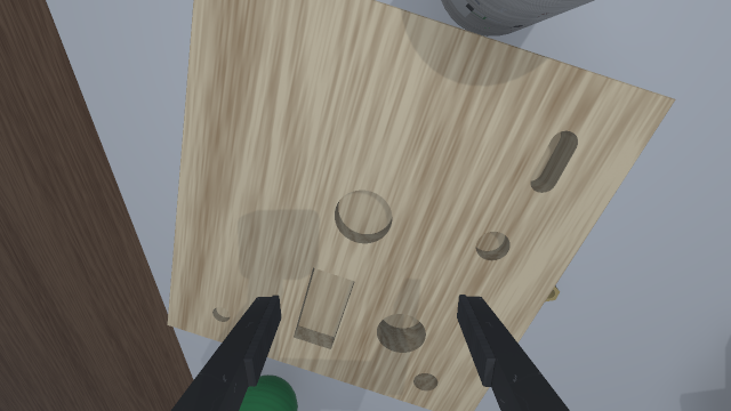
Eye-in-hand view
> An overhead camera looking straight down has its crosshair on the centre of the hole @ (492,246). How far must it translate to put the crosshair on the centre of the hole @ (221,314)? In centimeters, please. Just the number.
16.6
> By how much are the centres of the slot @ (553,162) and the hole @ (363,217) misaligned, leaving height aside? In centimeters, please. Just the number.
9.3
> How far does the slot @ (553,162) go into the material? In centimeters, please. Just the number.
1.8
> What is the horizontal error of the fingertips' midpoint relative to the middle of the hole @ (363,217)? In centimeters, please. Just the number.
1.2
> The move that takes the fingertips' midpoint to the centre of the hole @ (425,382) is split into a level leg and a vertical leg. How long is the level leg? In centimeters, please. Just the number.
10.7
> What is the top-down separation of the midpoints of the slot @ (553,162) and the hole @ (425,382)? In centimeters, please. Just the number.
15.0
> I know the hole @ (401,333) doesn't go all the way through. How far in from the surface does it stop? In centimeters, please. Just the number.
2.1
